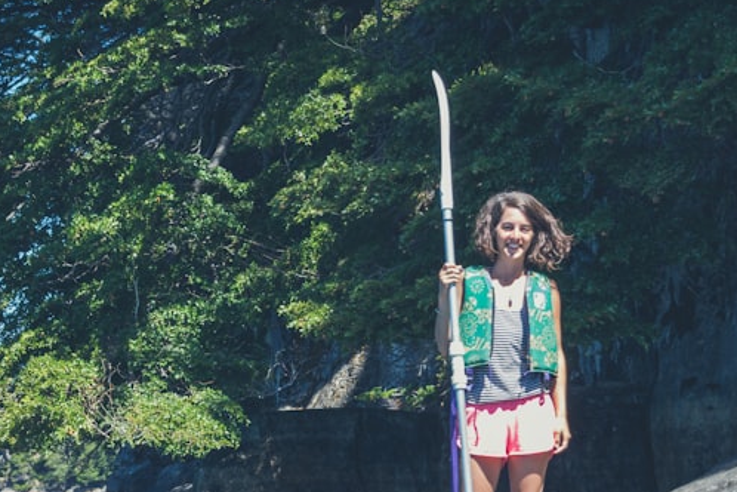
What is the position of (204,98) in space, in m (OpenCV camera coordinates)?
(-2.34, -2.10, 17.85)

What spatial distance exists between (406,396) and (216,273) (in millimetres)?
3735

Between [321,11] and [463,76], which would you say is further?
[321,11]

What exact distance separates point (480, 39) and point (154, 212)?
14.3 ft

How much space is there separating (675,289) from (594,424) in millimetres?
1718

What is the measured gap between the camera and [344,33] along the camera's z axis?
1741 cm

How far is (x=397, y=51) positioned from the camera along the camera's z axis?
1599 cm

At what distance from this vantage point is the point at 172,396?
14840 millimetres

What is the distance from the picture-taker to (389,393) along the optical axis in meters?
13.6

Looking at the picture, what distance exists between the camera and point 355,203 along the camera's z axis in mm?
13322

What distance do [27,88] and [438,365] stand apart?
6786mm

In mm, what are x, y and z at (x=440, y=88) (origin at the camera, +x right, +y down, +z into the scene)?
(482, -1071, 8673)

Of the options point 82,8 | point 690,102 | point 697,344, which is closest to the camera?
point 690,102

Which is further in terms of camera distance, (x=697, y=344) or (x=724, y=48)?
(x=697, y=344)

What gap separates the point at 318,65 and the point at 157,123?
341 cm

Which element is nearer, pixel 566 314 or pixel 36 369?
pixel 566 314

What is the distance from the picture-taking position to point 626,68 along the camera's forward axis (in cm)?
1271

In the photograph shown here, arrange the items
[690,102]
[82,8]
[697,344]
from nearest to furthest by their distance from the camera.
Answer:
[690,102], [697,344], [82,8]

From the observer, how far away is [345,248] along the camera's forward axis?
586 inches

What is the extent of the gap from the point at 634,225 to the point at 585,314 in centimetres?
122

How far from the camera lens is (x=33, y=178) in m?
16.7

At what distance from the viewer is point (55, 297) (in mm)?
16124

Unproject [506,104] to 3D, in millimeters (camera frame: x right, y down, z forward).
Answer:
(1476, -1515, 13747)
